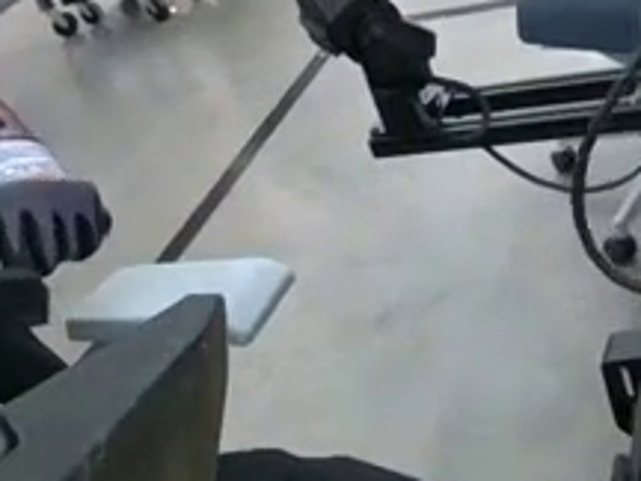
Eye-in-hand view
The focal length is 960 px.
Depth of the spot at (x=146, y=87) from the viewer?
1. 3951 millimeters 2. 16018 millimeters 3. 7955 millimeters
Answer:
1.
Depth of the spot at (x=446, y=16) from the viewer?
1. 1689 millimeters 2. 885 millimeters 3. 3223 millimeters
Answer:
3.
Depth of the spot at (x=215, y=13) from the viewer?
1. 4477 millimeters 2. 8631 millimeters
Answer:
1.
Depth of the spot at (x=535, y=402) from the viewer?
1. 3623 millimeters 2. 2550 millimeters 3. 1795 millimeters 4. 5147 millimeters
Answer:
3.
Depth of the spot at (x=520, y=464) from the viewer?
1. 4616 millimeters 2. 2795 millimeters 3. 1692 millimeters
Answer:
3.
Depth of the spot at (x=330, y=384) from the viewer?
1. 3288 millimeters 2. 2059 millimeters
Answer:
2.
